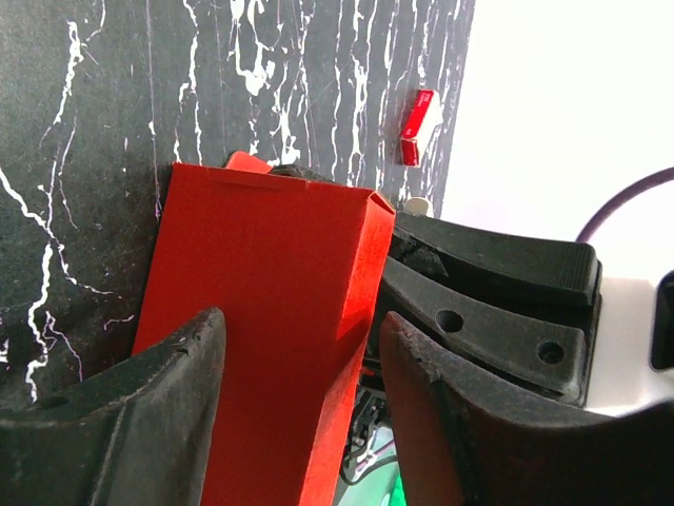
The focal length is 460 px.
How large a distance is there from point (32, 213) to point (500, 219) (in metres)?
0.699

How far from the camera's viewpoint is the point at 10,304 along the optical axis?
11.8 cm

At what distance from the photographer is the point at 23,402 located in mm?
128

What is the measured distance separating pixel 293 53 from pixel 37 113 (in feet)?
0.461

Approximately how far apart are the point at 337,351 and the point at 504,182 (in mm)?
643

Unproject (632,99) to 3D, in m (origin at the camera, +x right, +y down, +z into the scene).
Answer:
(0.387, -0.201, 0.621)

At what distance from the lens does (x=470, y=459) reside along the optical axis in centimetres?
6.7

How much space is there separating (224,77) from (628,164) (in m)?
0.642

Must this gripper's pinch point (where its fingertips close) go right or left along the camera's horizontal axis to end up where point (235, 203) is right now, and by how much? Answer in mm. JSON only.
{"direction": "left", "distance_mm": 22}

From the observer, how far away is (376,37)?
12.78 inches

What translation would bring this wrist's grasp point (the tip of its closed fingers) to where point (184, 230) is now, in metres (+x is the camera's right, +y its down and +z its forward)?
(-0.042, -0.027, 0.009)

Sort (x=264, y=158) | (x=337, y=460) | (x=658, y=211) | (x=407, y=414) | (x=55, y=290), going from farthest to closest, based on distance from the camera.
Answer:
(x=658, y=211), (x=264, y=158), (x=337, y=460), (x=55, y=290), (x=407, y=414)

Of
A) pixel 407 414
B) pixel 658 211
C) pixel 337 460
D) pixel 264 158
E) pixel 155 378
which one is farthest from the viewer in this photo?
pixel 658 211

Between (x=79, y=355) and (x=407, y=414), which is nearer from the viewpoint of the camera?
(x=407, y=414)

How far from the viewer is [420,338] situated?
0.112 meters

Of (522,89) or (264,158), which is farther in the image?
(522,89)

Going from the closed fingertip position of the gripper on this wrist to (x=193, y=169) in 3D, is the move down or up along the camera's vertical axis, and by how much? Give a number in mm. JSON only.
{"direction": "up", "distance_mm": 49}

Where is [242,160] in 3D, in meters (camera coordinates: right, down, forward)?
(-0.043, -0.042, 0.205)

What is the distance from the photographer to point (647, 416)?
0.126 ft

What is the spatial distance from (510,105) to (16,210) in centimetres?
68.5

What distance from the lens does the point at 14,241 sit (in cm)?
11.6

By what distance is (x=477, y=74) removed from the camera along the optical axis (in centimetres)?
67.9

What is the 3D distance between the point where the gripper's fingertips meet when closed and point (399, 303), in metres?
0.037

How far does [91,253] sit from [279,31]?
0.444 ft

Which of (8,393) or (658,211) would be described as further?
(658,211)

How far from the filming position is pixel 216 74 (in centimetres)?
17.7

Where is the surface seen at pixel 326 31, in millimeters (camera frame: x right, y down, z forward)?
(-6, -123, 253)
